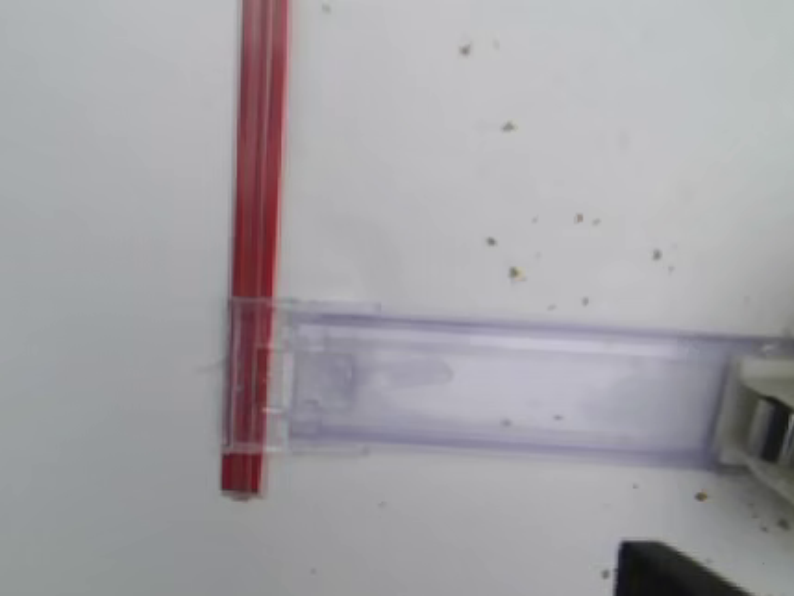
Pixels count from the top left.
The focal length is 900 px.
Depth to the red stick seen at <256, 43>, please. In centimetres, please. roughly 20.0 cm
